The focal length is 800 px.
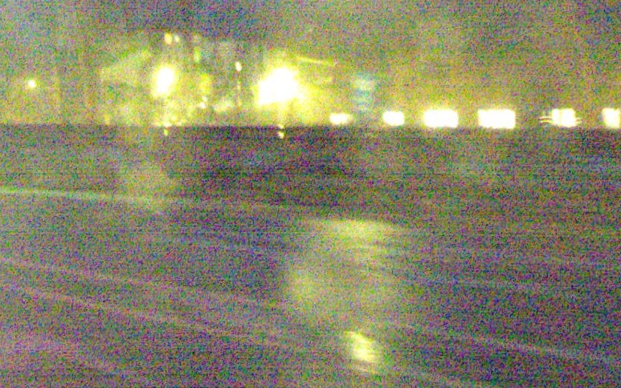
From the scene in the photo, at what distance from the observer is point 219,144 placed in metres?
17.9

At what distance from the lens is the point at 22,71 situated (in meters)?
74.7

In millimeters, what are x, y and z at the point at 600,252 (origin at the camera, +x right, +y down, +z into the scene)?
(3517, 659, 10624)

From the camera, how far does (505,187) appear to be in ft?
38.8

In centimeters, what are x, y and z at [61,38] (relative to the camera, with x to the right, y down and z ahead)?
(-2332, -1404, 7205)

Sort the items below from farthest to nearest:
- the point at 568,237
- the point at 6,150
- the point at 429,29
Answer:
the point at 429,29
the point at 6,150
the point at 568,237

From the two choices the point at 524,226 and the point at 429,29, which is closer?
the point at 524,226

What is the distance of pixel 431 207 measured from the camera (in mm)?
11279

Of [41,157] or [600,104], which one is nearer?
[41,157]

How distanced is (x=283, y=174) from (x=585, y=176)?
4.81 meters

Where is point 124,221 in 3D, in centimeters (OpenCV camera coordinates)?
(-261, 38, 1112)

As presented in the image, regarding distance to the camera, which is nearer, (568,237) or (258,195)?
(568,237)

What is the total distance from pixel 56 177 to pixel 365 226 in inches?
282

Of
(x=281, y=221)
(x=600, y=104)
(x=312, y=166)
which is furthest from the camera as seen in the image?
(x=600, y=104)

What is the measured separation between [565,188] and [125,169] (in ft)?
26.2

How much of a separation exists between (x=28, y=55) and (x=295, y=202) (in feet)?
231

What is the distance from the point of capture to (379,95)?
34833mm

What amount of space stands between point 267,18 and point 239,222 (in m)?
51.6

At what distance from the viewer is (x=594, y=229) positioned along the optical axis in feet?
33.6

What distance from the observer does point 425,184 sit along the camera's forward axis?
1261 cm

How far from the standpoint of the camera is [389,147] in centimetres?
1593

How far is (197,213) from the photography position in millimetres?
12197

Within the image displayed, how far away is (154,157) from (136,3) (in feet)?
141
